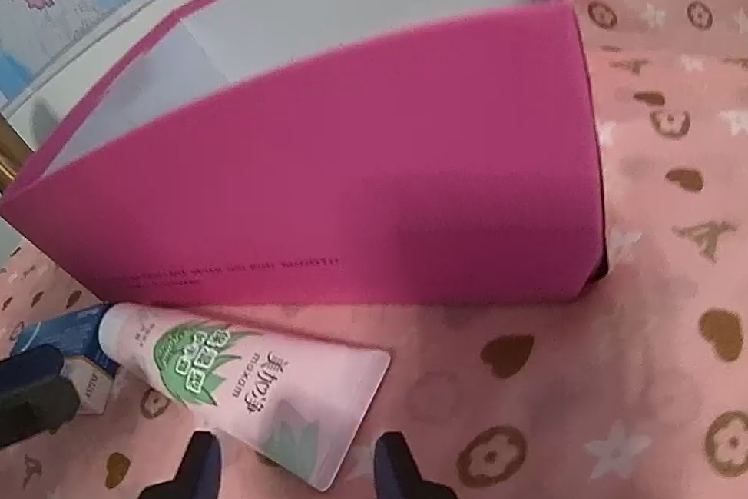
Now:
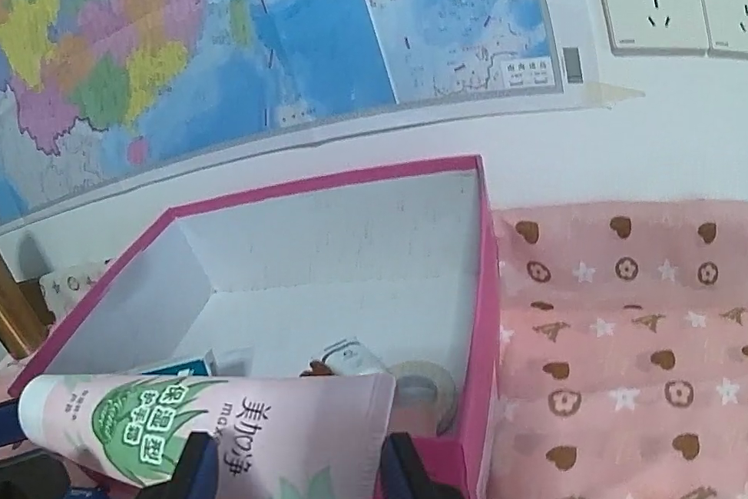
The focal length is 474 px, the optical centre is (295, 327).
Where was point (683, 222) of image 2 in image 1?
out of view
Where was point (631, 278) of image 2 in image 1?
[706, 27]
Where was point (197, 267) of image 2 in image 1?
[213, 69]
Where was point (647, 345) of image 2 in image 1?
[745, 80]
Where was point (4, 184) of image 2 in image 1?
[3, 59]
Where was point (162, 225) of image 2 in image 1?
[165, 28]
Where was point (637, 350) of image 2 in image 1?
[736, 83]
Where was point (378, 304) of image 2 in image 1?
hidden
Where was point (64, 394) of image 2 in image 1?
moved
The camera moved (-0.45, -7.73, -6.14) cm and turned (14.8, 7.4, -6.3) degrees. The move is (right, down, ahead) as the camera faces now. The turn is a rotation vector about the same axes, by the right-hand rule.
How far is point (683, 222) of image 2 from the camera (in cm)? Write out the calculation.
Same point in image 1: out of view, so can't triangulate
Depth ≈ 26.9 cm
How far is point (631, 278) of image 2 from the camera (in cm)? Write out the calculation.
Same point in image 1: (706, 27)
Lens distortion: too large to triangulate
Depth ≈ 31.5 cm
